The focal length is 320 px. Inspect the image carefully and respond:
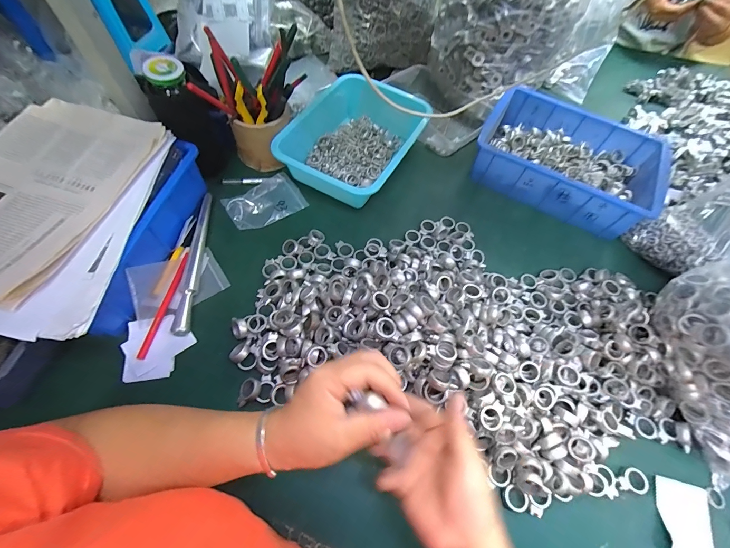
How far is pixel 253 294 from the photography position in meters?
0.460

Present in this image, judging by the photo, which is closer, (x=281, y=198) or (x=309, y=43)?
(x=281, y=198)

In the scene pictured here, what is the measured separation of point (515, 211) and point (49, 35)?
5.930 ft

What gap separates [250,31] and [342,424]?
630 mm

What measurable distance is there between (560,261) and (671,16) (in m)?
0.727

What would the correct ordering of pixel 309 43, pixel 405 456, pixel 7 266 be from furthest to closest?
pixel 309 43 → pixel 7 266 → pixel 405 456

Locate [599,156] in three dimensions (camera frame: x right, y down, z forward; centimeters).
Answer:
(44.6, -22.4, 60.9)

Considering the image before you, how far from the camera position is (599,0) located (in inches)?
28.90

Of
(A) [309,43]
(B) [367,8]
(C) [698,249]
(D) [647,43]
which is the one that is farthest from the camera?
(D) [647,43]

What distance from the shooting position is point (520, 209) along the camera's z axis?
59.3cm

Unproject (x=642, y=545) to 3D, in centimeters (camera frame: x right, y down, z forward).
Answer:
(29.9, 29.3, 34.6)

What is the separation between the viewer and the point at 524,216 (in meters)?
0.585

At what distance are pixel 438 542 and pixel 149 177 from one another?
20.76 inches

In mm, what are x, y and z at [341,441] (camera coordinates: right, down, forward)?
(-18, 123, 237)

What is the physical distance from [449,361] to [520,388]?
9.3 cm

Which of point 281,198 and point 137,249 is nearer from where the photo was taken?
point 137,249

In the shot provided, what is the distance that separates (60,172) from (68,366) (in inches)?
11.02

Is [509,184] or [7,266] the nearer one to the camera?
[7,266]

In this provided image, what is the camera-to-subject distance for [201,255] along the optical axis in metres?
0.487

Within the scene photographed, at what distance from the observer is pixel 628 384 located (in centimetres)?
40.9

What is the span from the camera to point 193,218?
512mm

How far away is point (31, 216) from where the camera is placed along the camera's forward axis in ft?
1.403

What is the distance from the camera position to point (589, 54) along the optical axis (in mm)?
748
